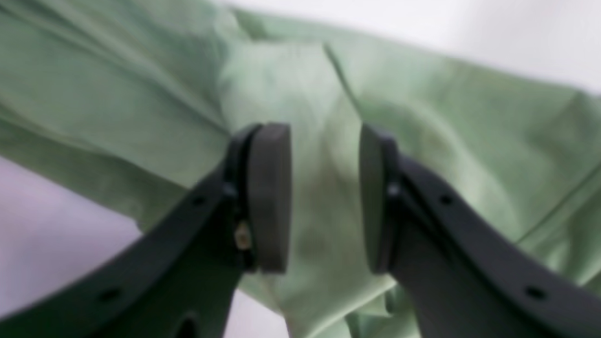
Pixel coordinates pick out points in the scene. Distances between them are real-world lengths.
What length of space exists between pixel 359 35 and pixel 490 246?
171mm

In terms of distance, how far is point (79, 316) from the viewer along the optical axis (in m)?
0.053

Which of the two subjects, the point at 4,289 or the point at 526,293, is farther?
the point at 4,289

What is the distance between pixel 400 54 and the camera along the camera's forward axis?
0.205 meters

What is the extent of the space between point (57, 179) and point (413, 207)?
9.77 inches

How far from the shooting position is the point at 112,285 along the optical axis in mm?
60

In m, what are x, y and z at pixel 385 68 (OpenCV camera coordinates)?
(0.050, -0.059, 0.205)

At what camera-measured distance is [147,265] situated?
6.4 cm

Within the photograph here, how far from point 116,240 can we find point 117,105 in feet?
0.291

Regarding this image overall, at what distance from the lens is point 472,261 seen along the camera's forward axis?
61 mm

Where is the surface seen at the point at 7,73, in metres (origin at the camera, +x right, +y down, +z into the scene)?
(-0.168, -0.055, 0.212)

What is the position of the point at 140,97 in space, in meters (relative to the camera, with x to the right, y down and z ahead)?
(-0.094, -0.042, 0.215)

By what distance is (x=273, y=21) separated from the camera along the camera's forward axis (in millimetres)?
216

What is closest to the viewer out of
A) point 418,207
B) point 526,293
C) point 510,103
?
point 526,293

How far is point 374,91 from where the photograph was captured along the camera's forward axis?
203 mm

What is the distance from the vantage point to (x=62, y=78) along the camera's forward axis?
0.219 meters

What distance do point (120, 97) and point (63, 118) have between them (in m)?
0.036

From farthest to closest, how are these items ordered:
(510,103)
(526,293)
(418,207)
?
(510,103) → (418,207) → (526,293)

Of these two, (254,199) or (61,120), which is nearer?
(254,199)

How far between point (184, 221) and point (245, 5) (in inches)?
7.12

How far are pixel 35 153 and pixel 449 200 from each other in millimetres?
263

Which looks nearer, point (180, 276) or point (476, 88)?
point (180, 276)

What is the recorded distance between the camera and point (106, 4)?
0.215 meters
